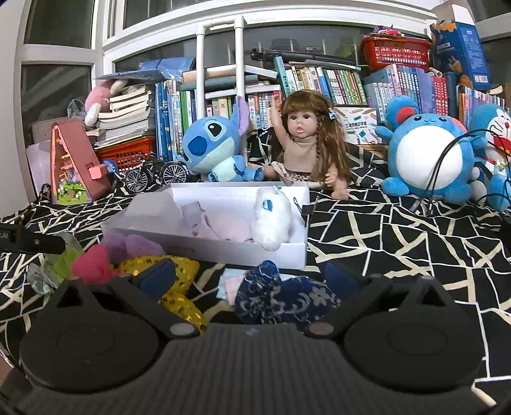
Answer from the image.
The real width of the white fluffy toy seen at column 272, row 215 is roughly four centimetres.
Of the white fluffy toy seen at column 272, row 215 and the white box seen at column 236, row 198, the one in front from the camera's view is the white fluffy toy.
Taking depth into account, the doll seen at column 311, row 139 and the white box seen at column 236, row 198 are twenty centimetres apart.
